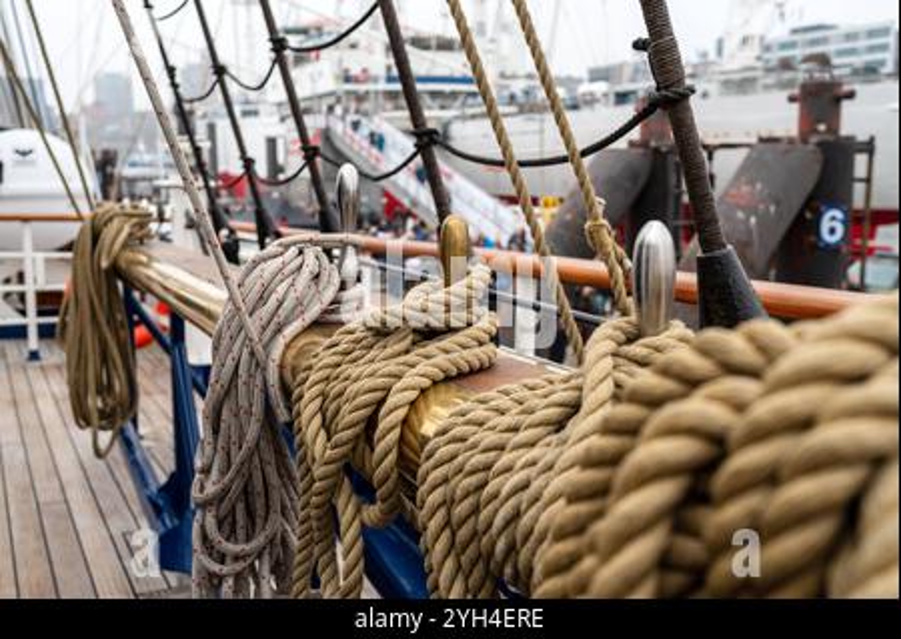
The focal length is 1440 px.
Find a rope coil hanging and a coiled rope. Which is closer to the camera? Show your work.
Rope coil hanging: at (381, 399), depth: about 210.4 cm
Coiled rope: at (253, 425), depth: about 260.5 cm
Comparison: 210.4 < 260.5
Closer: rope coil hanging
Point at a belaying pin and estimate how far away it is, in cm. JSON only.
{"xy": [653, 277], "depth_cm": 177.2}
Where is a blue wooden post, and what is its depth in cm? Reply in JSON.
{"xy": [185, 445], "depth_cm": 426.5}
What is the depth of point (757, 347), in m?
1.448
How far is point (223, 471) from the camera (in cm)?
273.9
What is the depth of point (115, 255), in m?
4.857
